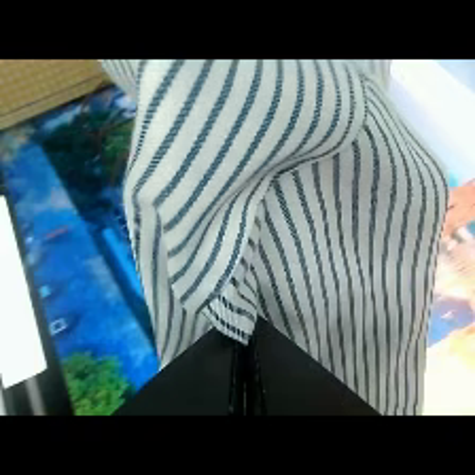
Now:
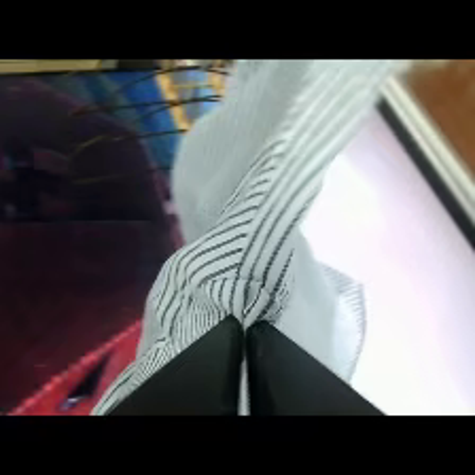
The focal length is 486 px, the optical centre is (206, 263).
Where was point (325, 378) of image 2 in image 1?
on the gripper
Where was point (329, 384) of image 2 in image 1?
on the gripper
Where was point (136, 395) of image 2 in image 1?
on the gripper
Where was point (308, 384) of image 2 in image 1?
on the gripper
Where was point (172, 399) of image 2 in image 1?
on the gripper
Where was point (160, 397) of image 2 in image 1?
on the gripper
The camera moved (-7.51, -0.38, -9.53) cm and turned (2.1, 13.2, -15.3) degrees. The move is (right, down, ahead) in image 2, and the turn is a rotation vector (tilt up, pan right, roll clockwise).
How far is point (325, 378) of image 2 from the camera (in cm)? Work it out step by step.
In image 1: it moves with the camera, so can't triangulate
Depth ≈ 12.0 cm
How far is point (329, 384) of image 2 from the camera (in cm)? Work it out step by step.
In image 1: it moves with the camera, so can't triangulate
Depth ≈ 11.7 cm
